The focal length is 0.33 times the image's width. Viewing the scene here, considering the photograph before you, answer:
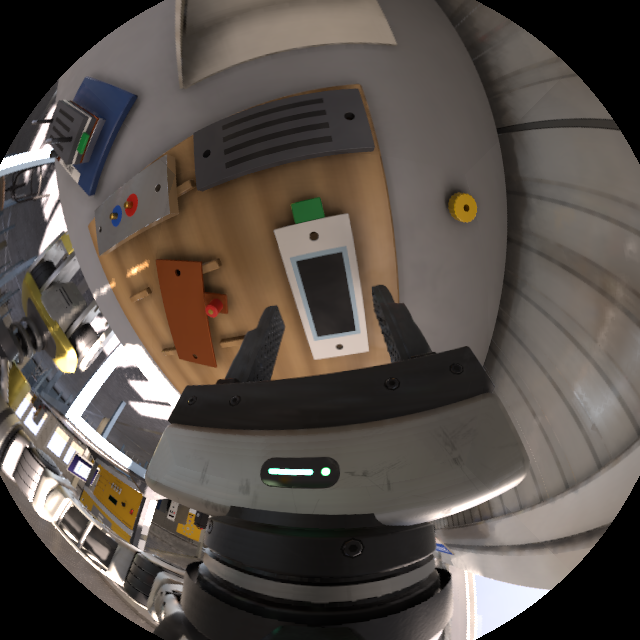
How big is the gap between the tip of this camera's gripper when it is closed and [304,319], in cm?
4.2

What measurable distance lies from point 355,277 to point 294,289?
0.165 ft

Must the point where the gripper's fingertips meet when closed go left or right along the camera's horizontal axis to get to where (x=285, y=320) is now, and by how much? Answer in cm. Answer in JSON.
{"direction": "left", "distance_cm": 3.8}

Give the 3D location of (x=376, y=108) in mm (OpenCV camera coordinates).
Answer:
(44, -165, 105)

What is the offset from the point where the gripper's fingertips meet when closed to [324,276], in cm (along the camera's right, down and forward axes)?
(-0.1, -2.5, 1.4)

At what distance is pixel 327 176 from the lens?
134mm

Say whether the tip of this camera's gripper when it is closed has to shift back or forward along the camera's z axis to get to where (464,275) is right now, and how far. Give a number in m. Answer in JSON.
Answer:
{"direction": "forward", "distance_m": 0.026}

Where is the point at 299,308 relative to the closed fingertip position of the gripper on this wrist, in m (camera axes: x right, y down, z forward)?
(-0.022, -0.001, 0.031)

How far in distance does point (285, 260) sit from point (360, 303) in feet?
0.234

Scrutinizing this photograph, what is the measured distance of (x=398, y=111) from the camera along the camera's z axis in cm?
10.4

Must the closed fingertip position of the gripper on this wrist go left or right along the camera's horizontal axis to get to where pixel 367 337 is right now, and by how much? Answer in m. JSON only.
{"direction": "right", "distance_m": 0.040}

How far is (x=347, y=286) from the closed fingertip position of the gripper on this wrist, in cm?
3.1

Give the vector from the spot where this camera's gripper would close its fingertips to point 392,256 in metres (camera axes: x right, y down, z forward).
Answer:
(0.056, -0.044, 0.014)

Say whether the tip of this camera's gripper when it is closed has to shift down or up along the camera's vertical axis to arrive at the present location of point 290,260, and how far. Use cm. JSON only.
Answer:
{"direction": "up", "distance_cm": 3.7}

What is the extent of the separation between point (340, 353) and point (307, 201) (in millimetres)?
141

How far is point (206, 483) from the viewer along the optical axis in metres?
0.039

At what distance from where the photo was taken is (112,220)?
125 mm

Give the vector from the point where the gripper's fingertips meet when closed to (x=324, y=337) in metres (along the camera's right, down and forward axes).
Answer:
(0.000, 0.025, 0.047)

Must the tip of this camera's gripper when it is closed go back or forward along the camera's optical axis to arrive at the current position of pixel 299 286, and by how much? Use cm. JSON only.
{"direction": "forward", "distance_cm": 1.9}

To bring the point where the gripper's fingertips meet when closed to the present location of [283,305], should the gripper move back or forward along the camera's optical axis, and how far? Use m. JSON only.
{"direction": "forward", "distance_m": 0.043}
